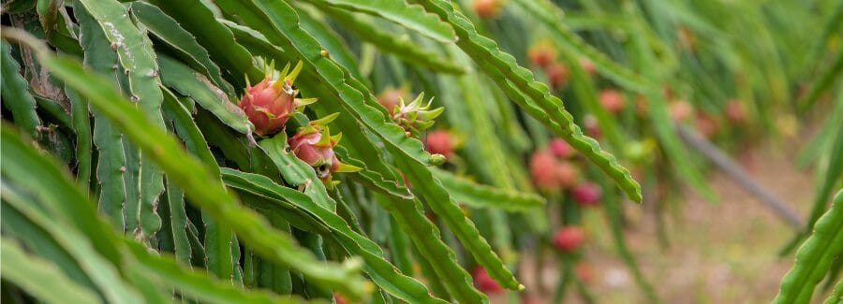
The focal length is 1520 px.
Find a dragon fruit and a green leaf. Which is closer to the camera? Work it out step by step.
Dragon fruit: at (273, 100), depth: about 200.6 cm
Green leaf: at (198, 176), depth: about 150.3 cm
Compare the depths: 150.3 < 200.6
Closer: green leaf
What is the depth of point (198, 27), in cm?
208.0
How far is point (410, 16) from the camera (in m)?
2.149
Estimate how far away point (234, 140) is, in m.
2.040
